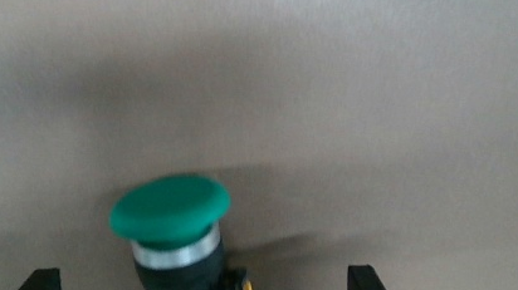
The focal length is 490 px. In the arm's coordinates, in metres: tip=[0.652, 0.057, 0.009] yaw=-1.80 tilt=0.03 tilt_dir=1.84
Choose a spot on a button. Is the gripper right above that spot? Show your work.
Button: pixel (181, 278)
Spot straight below the gripper: (204, 275)
Gap right in the picture ~ -0.007 m
Gap up in the picture ~ 0.003 m
Picture right, in the arm's axes = (cos(yaw), sin(yaw)) = (cos(-1.80), sin(-1.80)) = (-0.227, -0.974)
Picture up, in the arm's axes = (-sin(yaw), cos(yaw)) = (0.974, -0.227)
Move = gap right * picture right + gap up * picture up = -0.007 * (-0.227, -0.974) + 0.003 * (0.974, -0.227) = (0.005, 0.006) m
Target = tip + move = (0.652, 0.057) + (0.005, 0.006) = (0.657, 0.063) m
Distance to move = sqrt(0.005**2 + 0.006**2) = 0.008 m
Lined up (within 0.02 m)? 0.008 < 0.02, so yes
